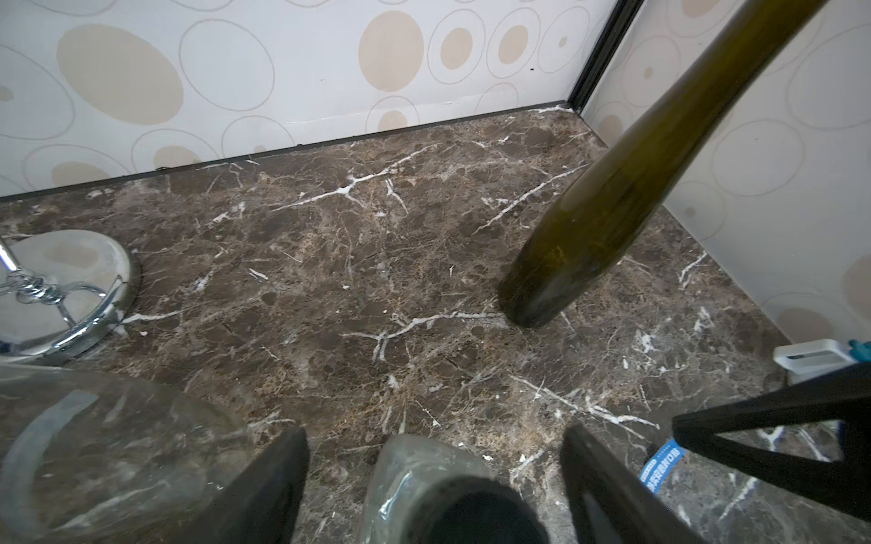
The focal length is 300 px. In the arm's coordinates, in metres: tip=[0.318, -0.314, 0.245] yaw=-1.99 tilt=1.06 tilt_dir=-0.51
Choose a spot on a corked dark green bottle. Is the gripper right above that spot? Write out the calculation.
Corked dark green bottle: at (582, 236)
Going straight down, the gripper lands at: (392, 470)
Error right in the image ≈ 0.136 m
Error up in the image ≈ 0.148 m
Image right, in the arm's axes = (cos(yaw), sin(yaw)) = (cos(-1.99), sin(-1.99)) = (-0.407, -0.913)
Image up, in the arm's axes = (-sin(yaw), cos(yaw)) = (0.913, -0.407)
Move = error right * image right + error up * image up = 0.136 * (-0.407, -0.913) + 0.148 * (0.913, -0.407) = (0.080, -0.184) m
New position = tip + move = (0.318, -0.314) + (0.080, -0.184) = (0.398, -0.498) m
Length of the move = sqrt(0.080^2 + (-0.184)^2) = 0.201 m
Lined up (within 0.02 m)? 0.201 >= 0.02, so no
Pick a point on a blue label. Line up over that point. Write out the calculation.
Blue label: at (669, 454)
Going straight down, the gripper lands at: (392, 470)
Error right in the image ≈ 0.286 m
Error up in the image ≈ 0.012 m
Image right, in the arm's axes = (cos(yaw), sin(yaw)) = (cos(-1.99), sin(-1.99)) = (-0.407, -0.913)
Image up, in the arm's axes = (-sin(yaw), cos(yaw)) = (0.913, -0.407)
Move = error right * image right + error up * image up = 0.286 * (-0.407, -0.913) + 0.012 * (0.913, -0.407) = (-0.105, -0.266) m
New position = tip + move = (0.318, -0.314) + (-0.105, -0.266) = (0.213, -0.580) m
Length of the move = sqrt((-0.105)^2 + (-0.266)^2) = 0.286 m
Already lined up (within 0.02 m)? 0.286 >= 0.02, so no
